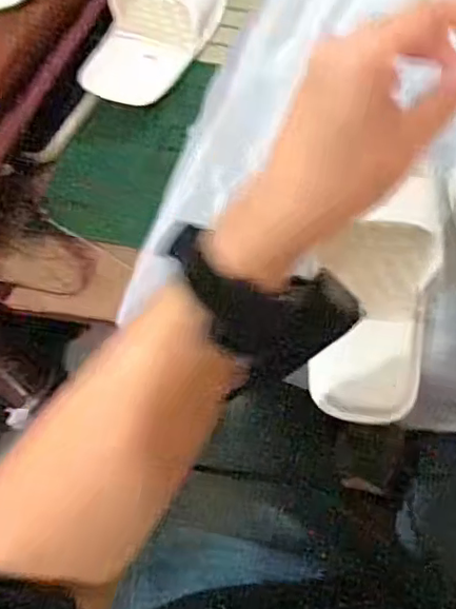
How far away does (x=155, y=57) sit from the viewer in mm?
593

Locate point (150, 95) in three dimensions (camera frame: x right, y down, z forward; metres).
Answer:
(-0.070, -0.198, 0.587)

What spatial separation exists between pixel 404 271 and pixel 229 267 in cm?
22.4

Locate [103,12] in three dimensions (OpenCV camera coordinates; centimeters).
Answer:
(-11.9, -28.9, 61.7)

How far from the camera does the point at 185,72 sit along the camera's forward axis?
602 millimetres

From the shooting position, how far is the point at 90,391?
305 mm

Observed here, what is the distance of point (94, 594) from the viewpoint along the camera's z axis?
323mm

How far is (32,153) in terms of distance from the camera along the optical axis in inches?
22.24

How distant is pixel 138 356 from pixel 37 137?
1.080 ft

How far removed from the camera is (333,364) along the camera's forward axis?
432 mm

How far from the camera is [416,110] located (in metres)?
0.27

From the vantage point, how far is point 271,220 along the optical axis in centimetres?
27.8

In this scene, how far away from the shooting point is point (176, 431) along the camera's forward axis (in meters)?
0.33

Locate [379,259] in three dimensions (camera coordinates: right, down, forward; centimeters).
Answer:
(12.0, -3.6, 46.6)
